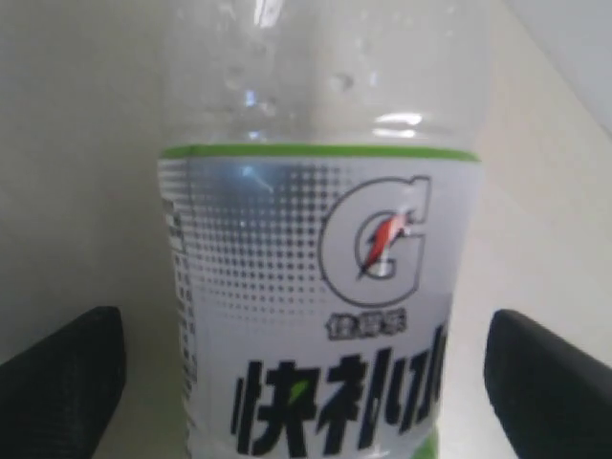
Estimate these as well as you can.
Any idea how far the bottle near (306, 288) is from pixel (500, 141)?
Options: 0.14 m | 0.22 m
0.14 m

If I'm looking through this camera, how far away is pixel (214, 206)?
Options: 0.04 m | 0.02 m | 0.08 m
0.08 m

Is the gap between the camera and the bottle near (306, 288) smaller than 0.04 m?
Options: No | Yes
No

Along the viewing direction, how far away is pixel (522, 34)?
Options: 0.35 m | 0.66 m | 0.19 m | 1.25 m
0.19 m

Quick sanity check: pixel (329, 378) more than 0.1 m out from the camera?
Options: No | Yes
No

